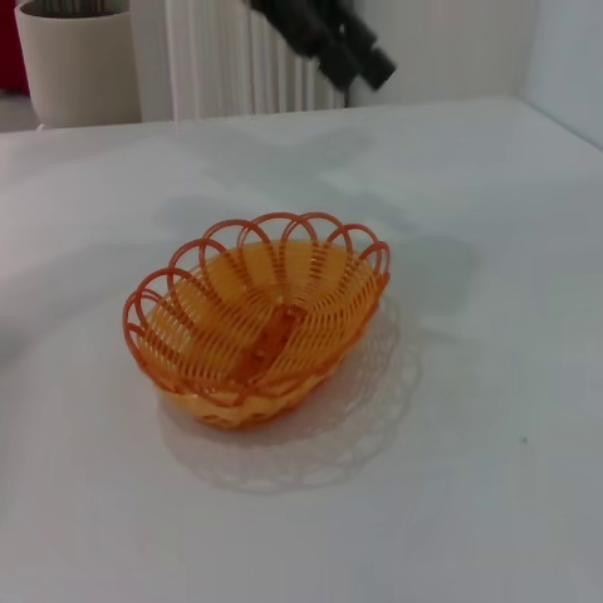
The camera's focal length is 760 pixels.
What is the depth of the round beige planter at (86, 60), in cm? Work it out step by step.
Real span ≈ 25.8 cm
Edge pixels: (26, 67), (134, 56)
Span in the image = √((134 − 26)² + (67 − 56)²) = 109 px
Distance = focal length × real span ÷ span in the image = 760 × 25.8 ÷ 109 = 179.9 cm
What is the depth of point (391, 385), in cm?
39.9
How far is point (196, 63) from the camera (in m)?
1.49
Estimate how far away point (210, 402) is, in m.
0.34
